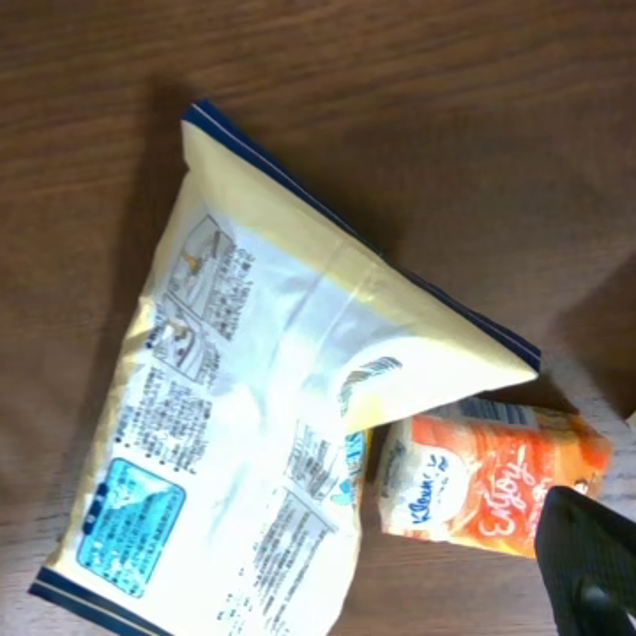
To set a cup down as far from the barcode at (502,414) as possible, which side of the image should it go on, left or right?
left
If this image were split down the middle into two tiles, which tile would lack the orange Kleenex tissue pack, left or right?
left
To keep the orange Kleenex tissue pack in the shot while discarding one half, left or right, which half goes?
left
